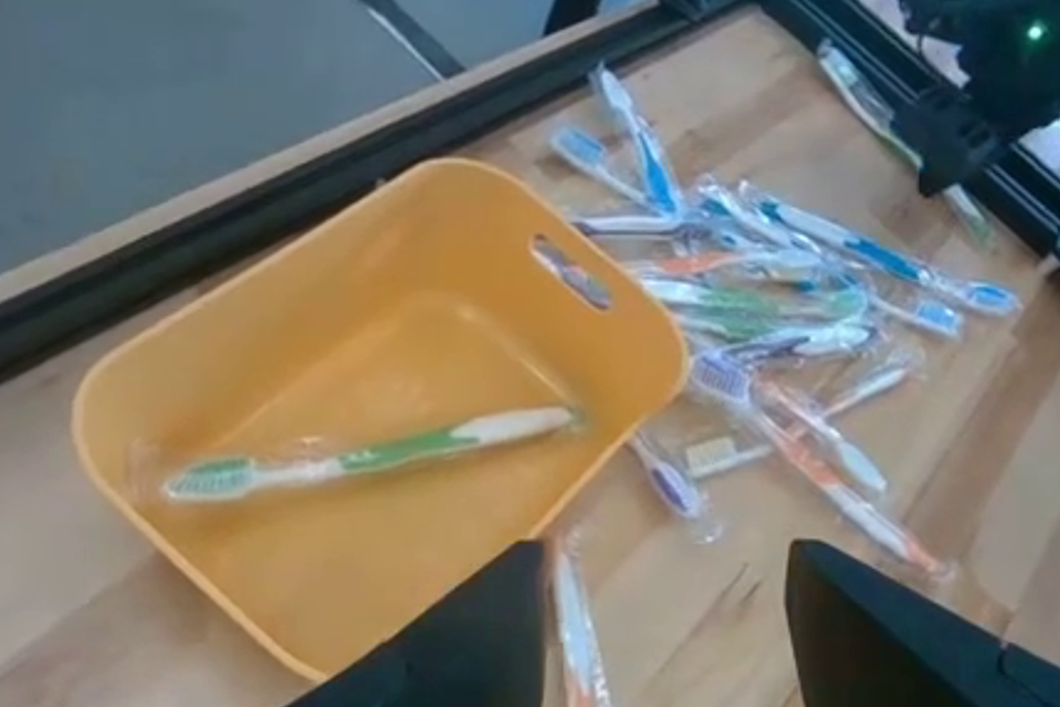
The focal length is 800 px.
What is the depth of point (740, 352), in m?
0.445
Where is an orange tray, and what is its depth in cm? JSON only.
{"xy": [401, 327], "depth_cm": 38.6}
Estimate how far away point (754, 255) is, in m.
0.491
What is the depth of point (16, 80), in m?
1.389
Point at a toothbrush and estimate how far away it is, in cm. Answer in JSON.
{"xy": [221, 478], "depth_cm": 29.8}
